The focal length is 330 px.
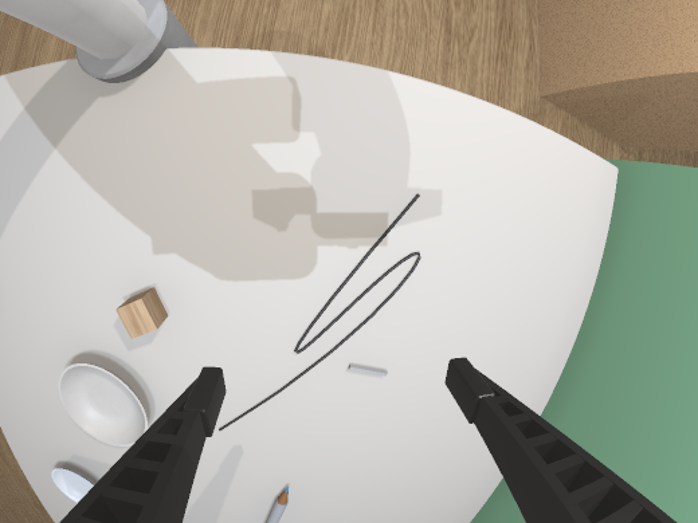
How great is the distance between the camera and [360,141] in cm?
25.7

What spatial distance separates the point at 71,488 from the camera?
0.944 feet

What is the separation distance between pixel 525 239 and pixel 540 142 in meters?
0.10

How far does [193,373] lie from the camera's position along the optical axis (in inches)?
11.07

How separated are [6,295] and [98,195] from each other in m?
0.18

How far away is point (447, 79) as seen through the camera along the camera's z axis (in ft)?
2.96

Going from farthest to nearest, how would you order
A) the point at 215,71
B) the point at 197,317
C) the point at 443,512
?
the point at 443,512 > the point at 197,317 > the point at 215,71

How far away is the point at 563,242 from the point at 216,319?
0.37 metres

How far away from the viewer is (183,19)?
2.353 feet

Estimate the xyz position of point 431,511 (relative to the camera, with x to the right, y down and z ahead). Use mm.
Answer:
(142, 387, 405)

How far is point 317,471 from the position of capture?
0.34 m

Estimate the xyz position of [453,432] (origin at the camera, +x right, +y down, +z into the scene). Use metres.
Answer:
(0.133, 0.207, 0.357)

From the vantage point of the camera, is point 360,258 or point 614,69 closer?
point 360,258

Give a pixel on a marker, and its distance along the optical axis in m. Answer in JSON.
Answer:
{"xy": [275, 515], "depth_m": 0.333}

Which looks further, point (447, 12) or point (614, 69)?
point (447, 12)

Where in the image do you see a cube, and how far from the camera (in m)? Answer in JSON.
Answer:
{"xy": [142, 313], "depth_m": 0.230}

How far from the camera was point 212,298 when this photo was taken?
267 millimetres

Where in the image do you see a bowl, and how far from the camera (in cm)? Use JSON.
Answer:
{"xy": [102, 404], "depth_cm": 26.8}

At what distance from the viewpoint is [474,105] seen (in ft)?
0.87

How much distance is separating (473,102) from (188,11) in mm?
955
